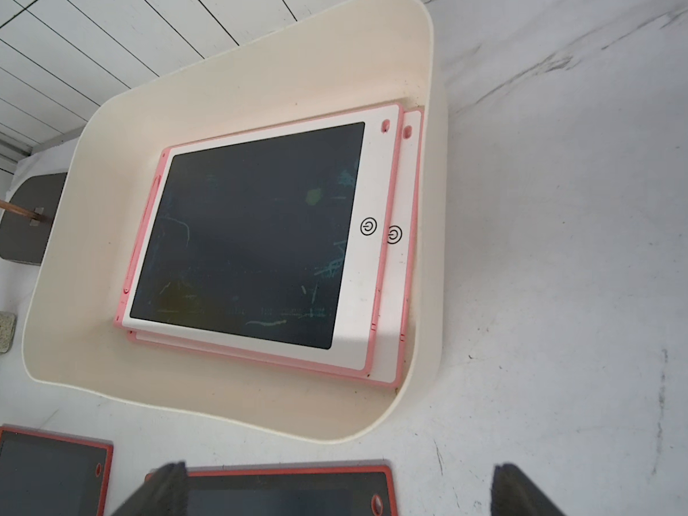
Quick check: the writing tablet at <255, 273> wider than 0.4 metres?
Nope
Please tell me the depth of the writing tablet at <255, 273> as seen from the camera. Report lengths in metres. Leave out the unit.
0.314
